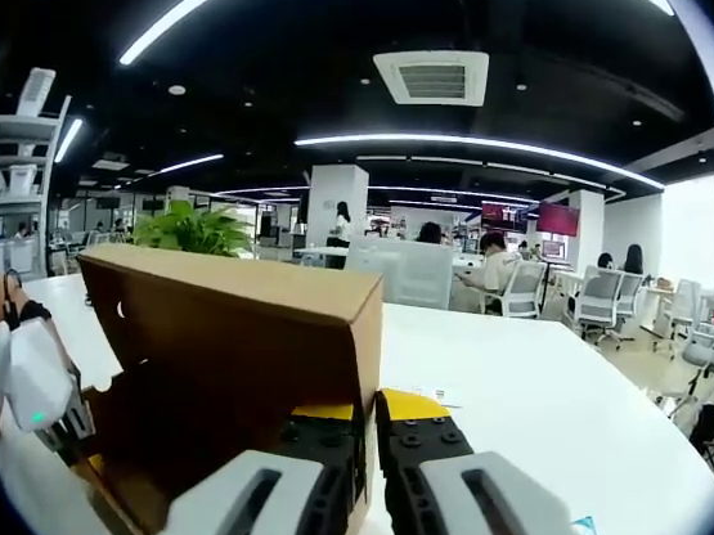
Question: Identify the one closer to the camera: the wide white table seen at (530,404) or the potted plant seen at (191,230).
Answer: The wide white table

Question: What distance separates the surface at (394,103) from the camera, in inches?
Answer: 109.7 inches

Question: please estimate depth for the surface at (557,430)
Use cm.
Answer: 27.7 centimetres

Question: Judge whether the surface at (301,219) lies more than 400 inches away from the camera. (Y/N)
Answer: N

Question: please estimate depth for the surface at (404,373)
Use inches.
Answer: 19.6 inches

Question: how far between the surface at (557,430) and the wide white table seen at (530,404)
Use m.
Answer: 0.086 metres

